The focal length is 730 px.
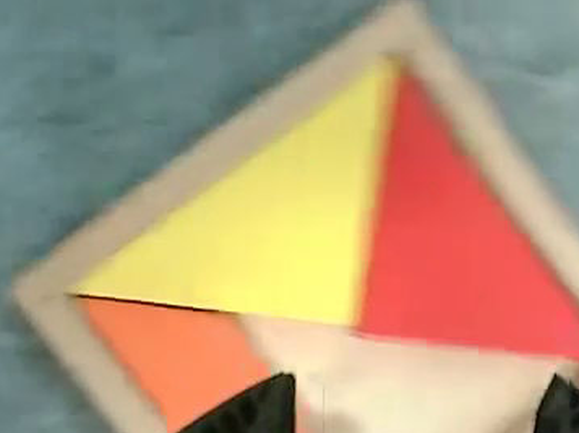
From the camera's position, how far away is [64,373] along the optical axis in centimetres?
18.8

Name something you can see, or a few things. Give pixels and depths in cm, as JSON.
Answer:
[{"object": "tray", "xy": [211, 153], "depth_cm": 18.2}]

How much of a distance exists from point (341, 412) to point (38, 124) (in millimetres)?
106

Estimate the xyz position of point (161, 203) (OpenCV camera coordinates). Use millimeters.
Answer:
(-31, -3, 181)

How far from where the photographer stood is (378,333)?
7.11 inches

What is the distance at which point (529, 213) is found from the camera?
7.30 inches

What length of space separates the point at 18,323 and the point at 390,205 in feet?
0.321

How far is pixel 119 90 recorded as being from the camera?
0.629 ft

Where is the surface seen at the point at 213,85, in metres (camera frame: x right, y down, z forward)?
(-0.019, -0.034, 0.192)

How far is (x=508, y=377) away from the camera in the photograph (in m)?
0.189

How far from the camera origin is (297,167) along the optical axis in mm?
182

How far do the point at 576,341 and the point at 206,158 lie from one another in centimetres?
10.5

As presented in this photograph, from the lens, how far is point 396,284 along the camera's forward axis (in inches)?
7.15

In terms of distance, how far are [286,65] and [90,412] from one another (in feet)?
0.335

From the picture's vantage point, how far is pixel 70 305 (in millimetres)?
180
